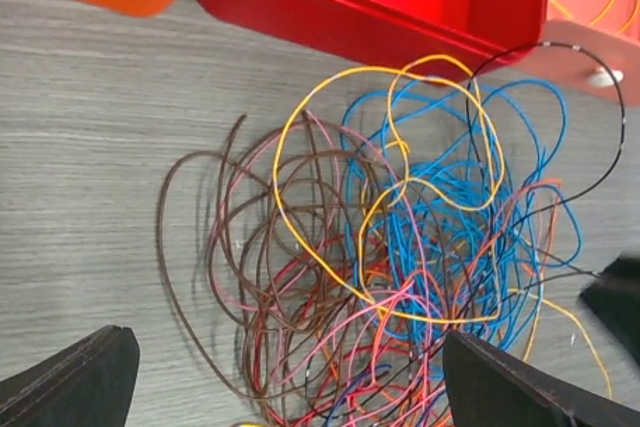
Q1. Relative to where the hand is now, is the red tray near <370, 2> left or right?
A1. right

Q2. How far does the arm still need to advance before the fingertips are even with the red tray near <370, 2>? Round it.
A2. approximately 17 cm

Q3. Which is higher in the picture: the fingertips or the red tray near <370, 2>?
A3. the red tray near <370, 2>

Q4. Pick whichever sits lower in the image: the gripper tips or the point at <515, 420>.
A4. the point at <515, 420>

